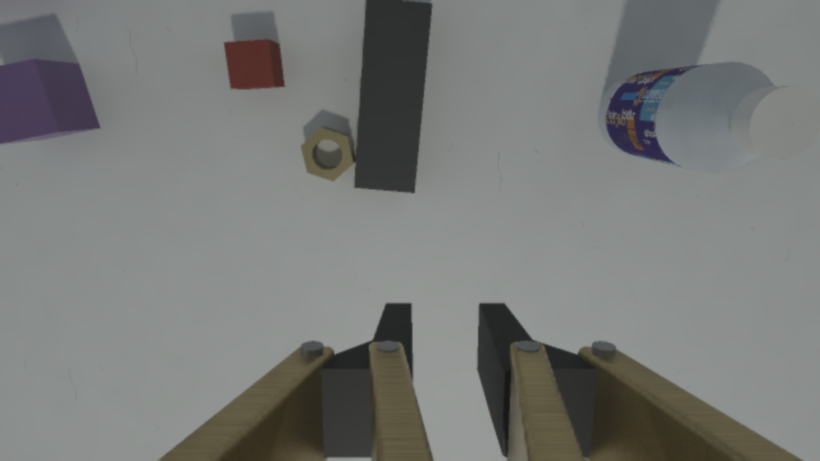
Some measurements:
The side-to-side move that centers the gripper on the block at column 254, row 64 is 4.2 inches to the left.
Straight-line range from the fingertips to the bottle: 7.2 inches.
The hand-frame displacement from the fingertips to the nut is 2.9 inches to the left, 1.2 inches up and 8.8 inches forward.
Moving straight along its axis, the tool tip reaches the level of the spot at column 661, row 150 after 5.9 inches.
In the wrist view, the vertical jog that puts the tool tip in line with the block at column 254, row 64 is 3.6 inches up.
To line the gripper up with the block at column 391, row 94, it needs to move 0.8 inches to the left.
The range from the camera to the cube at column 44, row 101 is 12.4 inches.
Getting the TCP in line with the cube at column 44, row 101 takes 9.1 inches to the left and 2.7 inches up.
